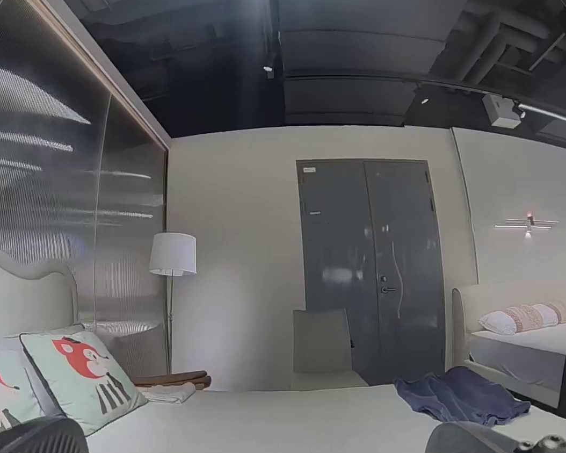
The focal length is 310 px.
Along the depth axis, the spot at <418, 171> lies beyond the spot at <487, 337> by 3.1 feet.
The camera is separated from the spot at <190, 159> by 10.6 feet.
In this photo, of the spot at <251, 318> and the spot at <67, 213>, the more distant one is the spot at <251, 318>.
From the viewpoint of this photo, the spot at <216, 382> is 8.6 feet away.
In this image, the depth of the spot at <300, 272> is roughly 9.6 feet.
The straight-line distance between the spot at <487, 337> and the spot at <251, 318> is 7.3 feet.
